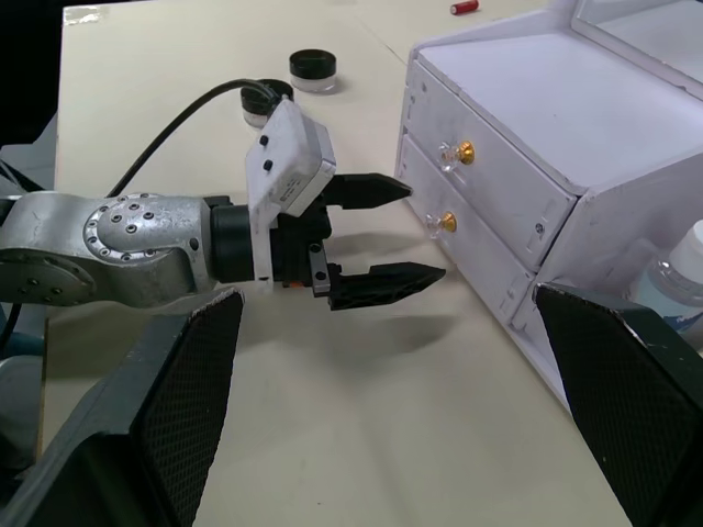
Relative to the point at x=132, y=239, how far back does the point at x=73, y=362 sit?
Approx. 1.4 in.
